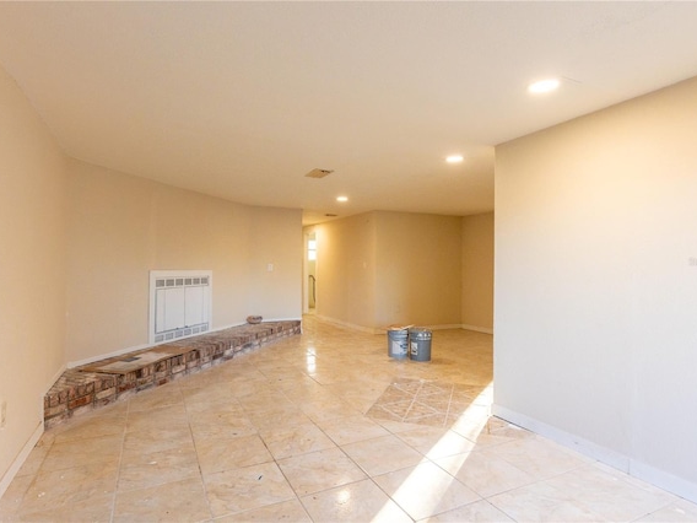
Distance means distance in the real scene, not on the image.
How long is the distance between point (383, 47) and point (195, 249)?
4.28 m

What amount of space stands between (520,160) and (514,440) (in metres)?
2.09

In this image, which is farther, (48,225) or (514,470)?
(48,225)

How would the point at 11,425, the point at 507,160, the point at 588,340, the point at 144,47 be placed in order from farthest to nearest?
the point at 507,160 → the point at 588,340 → the point at 11,425 → the point at 144,47

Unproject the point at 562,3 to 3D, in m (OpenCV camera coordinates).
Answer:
(0.83, -1.00, 1.53)

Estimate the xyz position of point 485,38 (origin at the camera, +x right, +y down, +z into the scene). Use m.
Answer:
(0.61, -1.00, 1.76)

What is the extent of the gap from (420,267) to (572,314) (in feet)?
15.7

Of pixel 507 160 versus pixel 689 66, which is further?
pixel 507 160

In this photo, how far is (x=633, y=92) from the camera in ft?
7.59

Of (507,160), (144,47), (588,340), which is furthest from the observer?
(507,160)

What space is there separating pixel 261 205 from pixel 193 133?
363 centimetres

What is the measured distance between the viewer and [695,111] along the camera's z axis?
2143 millimetres

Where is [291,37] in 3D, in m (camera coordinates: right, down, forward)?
(-0.26, -1.01, 1.75)

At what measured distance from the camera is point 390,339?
17.7 feet

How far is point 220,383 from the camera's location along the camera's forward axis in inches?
161

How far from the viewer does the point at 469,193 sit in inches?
214

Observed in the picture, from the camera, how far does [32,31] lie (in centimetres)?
170

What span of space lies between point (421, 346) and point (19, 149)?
14.6ft

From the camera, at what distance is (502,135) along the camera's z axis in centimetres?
305

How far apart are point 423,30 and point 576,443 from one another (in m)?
2.71

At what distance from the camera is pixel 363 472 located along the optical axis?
2362 millimetres

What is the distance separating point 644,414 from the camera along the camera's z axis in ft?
7.62

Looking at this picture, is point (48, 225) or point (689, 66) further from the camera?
point (48, 225)
